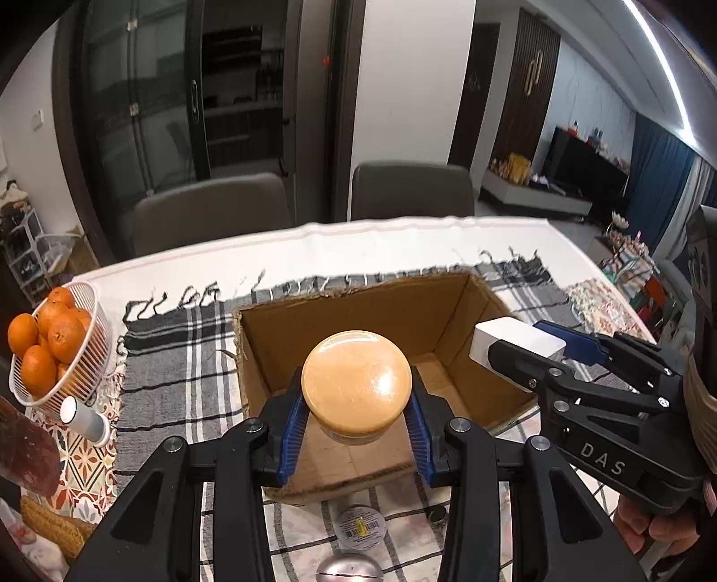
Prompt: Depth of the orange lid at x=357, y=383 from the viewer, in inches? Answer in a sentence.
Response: Seen from the camera, the orange lid at x=357, y=383 lies at a depth of 3.7 inches.

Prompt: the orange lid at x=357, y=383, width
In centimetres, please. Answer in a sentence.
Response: To grasp the orange lid at x=357, y=383, the gripper must open about 3.9 centimetres.

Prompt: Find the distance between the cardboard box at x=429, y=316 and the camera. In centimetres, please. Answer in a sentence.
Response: The distance between the lens and the cardboard box at x=429, y=316 is 29.2 centimetres.

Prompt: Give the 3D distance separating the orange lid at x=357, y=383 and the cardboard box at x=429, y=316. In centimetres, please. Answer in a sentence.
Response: As the crow flies, the orange lid at x=357, y=383 to the cardboard box at x=429, y=316 is 21.4 centimetres.

